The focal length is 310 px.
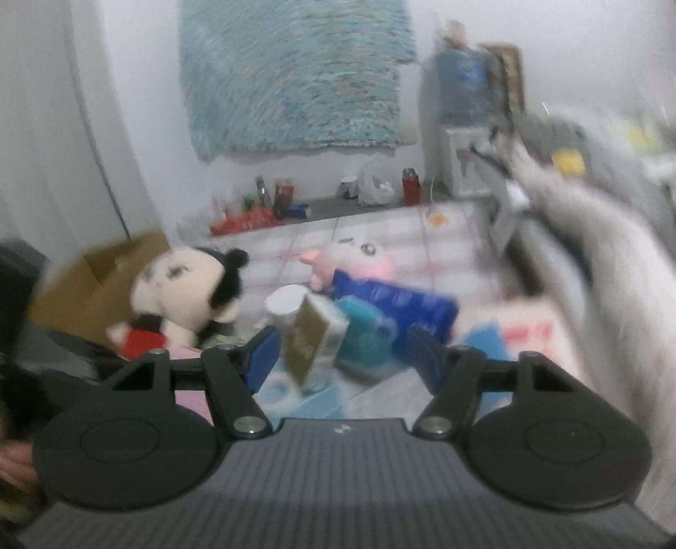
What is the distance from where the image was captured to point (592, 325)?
0.596 ft

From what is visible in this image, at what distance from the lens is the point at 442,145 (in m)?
1.516

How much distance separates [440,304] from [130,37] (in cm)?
195.6

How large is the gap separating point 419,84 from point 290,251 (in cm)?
140.2

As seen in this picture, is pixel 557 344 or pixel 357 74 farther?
pixel 357 74

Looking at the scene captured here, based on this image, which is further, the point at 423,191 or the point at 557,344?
the point at 423,191

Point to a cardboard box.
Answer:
(101, 279)

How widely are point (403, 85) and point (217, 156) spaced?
1195 mm

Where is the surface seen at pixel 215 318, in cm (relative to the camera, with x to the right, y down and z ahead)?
(-14.9, 5.8, 34.1)

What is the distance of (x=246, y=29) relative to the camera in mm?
1372

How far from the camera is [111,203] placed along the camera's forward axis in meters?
1.393

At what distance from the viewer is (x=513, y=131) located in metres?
0.393

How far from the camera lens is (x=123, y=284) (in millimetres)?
385

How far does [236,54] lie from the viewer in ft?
4.769

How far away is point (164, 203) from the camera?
1481mm

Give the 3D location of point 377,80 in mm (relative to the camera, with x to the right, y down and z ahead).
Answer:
(170, -989, 1465)

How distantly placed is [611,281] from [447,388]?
0.199 metres

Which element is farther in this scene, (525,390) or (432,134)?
(432,134)
